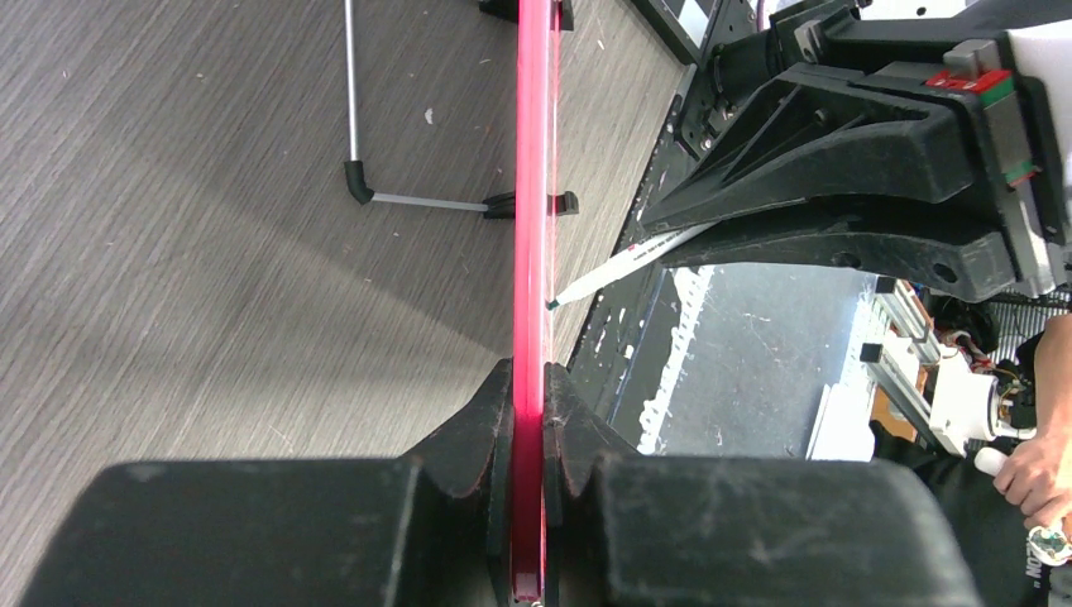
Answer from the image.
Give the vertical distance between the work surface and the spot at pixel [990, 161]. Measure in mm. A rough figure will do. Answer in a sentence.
It's 291 mm up.

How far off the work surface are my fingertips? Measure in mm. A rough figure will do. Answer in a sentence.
I'd estimate 209 mm.

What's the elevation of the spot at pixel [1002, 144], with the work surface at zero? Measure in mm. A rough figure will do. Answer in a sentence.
It's 294 mm up.

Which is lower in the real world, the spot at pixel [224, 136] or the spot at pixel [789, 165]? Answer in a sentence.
It's the spot at pixel [224, 136].

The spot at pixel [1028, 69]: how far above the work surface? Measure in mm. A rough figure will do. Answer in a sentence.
Its height is 298 mm.

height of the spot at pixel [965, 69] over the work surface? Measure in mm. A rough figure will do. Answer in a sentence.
It's 288 mm up.

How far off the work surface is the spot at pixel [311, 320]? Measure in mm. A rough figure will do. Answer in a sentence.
Its height is 0 mm.

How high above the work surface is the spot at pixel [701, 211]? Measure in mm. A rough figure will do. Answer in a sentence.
It's 201 mm up.

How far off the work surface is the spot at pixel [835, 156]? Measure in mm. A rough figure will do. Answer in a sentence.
Its height is 256 mm.

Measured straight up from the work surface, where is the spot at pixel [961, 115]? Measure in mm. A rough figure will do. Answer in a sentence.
It's 288 mm up.

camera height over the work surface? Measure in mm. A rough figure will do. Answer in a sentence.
The camera is at 328 mm.

